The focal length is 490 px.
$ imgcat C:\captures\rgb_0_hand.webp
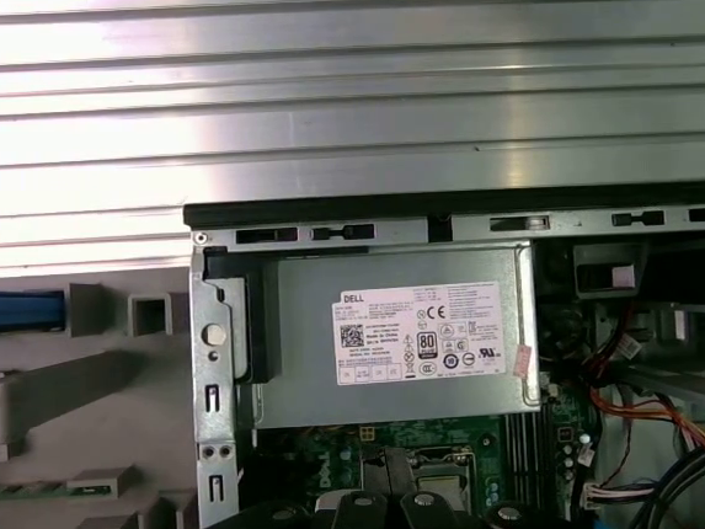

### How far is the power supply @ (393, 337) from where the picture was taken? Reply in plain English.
The depth of the power supply @ (393, 337) is 8.7in.

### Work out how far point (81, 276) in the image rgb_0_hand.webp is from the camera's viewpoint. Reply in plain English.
Seen from the camera, point (81, 276) in the image rgb_0_hand.webp lies at a depth of 14.7in.

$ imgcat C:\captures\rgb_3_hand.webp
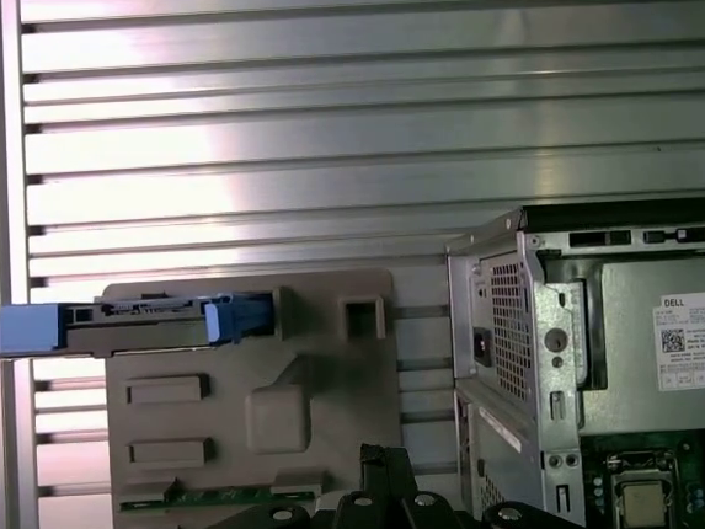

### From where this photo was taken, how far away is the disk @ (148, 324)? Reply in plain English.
The disk @ (148, 324) lies at roughly 8.5in from the camera.

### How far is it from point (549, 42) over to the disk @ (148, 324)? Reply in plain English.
The distance of point (549, 42) from the disk @ (148, 324) is about 14.1in.

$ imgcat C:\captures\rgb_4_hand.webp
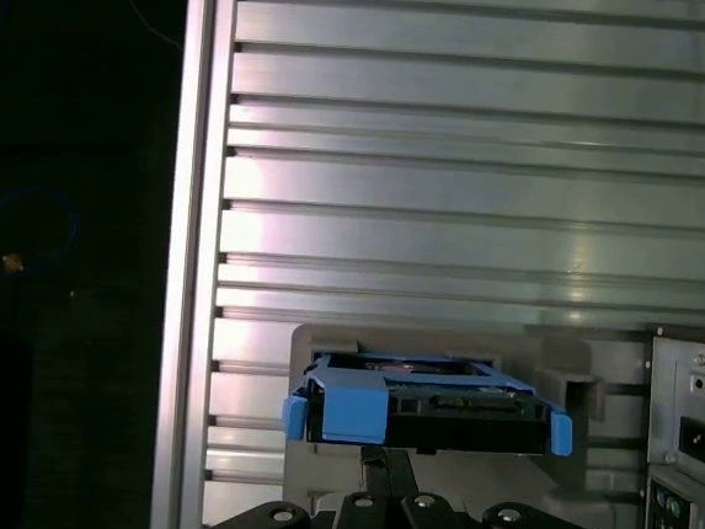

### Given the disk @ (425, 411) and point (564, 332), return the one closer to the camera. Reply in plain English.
From the camera's viewpoint, the closer of the disk @ (425, 411) and point (564, 332) is the disk @ (425, 411).

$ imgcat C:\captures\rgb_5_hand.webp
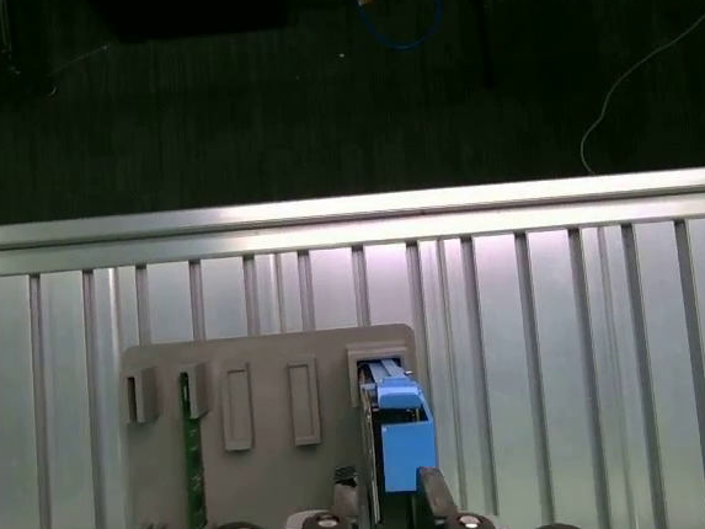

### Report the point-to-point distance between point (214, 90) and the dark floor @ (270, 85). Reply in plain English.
The distance separating point (214, 90) and the dark floor @ (270, 85) is roughly 5.3in.

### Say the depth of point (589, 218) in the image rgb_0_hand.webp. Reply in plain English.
From where the picture was taken, point (589, 218) in the image rgb_0_hand.webp is about 8.5in away.

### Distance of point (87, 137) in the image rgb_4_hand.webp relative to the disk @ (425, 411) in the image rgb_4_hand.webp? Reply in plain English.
The disk @ (425, 411) in the image rgb_4_hand.webp and point (87, 137) in the image rgb_4_hand.webp sit about 49.4in from each other.

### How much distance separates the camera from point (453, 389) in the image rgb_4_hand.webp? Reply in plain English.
The z-distance from the camera to point (453, 389) in the image rgb_4_hand.webp is 8.5in.

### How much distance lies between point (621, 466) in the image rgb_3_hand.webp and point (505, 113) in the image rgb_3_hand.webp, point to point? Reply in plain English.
Going straight from point (621, 466) in the image rgb_3_hand.webp to point (505, 113) in the image rgb_3_hand.webp covers 10.9in.

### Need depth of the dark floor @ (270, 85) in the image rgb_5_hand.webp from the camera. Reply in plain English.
The dark floor @ (270, 85) in the image rgb_5_hand.webp has a depth from the camera of 46.8in.

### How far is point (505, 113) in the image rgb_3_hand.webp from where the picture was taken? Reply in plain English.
Point (505, 113) in the image rgb_3_hand.webp has a depth from the camera of 15.0in.

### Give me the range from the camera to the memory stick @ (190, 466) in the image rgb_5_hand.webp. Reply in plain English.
The memory stick @ (190, 466) in the image rgb_5_hand.webp appears at a camera distance of 12.4in.

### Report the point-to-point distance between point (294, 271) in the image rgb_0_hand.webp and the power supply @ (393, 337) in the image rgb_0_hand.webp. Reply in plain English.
The distance separating point (294, 271) in the image rgb_0_hand.webp and the power supply @ (393, 337) in the image rgb_0_hand.webp is roughly 2.1in.

